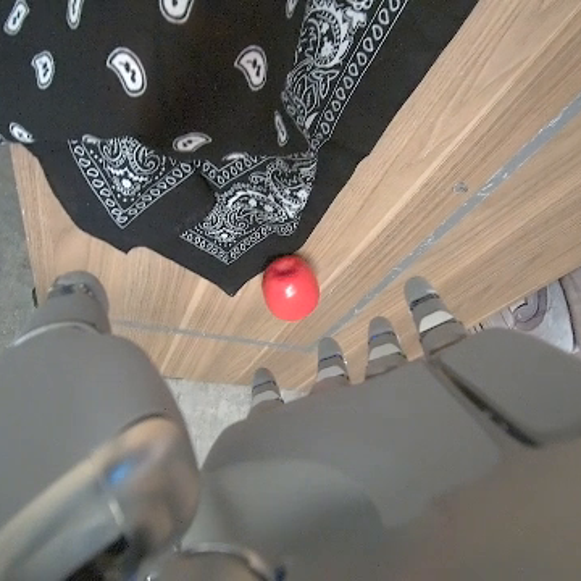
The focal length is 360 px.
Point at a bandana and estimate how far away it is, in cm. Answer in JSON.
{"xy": [199, 112], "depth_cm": 19.4}
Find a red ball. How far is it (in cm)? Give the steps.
Position in the image: (291, 286)
Endpoints: (263, 297), (317, 279)
Apparent size = √((317 - 263)² + (297 - 279)²) = 57 px
Actual size ≈ 7.3 cm
Distance = focal length × actual size / apparent size = 360 × 7.3 / 57 = 46.1 cm
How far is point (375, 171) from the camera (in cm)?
37.9
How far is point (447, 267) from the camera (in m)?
0.52
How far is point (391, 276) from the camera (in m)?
0.54
